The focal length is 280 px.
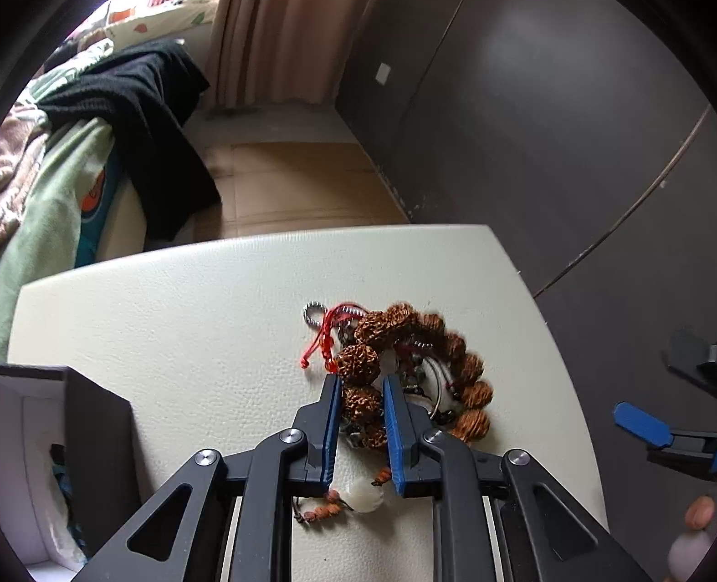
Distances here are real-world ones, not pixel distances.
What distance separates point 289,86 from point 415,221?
3.262 feet

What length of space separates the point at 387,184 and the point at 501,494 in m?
1.08

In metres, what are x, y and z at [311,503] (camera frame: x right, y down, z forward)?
(-0.023, 0.101, 0.105)

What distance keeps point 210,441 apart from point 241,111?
149.7cm

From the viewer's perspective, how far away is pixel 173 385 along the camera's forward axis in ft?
0.38

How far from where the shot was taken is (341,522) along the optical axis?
0.10m

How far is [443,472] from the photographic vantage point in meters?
0.06

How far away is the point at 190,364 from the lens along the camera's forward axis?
12.4 cm

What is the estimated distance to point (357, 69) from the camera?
1.06 m

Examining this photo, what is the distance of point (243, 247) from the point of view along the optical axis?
0.17 m

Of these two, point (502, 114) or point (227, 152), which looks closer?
point (502, 114)

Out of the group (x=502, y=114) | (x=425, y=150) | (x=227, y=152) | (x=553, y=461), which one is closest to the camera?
(x=553, y=461)

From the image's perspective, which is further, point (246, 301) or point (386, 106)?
point (386, 106)

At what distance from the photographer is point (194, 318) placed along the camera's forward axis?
138mm

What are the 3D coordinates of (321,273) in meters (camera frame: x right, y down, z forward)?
(-0.023, -0.011, 0.178)

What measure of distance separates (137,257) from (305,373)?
0.14m

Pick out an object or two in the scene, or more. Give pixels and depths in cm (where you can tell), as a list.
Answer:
- black garment (144, 129)
- open dark jewelry box (62, 462)
- dark wall (540, 129): 44.3 cm
- brown beaded bracelet (427, 349)
- white table (175, 321): 13.3 cm
- white bead pendant (365, 494): 10.7 cm

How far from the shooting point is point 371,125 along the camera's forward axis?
1.06m
